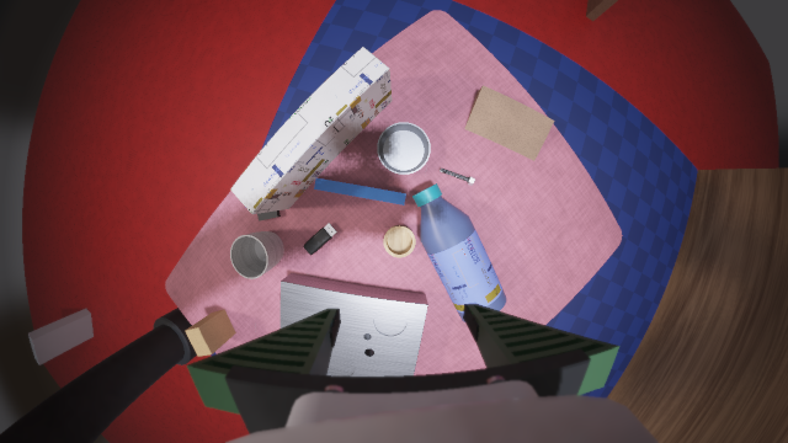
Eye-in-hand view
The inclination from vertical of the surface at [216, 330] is 0°.
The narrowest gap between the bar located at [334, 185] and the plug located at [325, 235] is 37 mm.
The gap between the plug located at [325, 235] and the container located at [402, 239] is 57 mm.
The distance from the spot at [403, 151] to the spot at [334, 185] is 89 mm.
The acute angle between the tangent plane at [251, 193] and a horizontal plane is 0°.
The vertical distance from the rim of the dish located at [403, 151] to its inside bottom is 16 mm.
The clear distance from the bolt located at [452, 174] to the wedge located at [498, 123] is 52 mm.
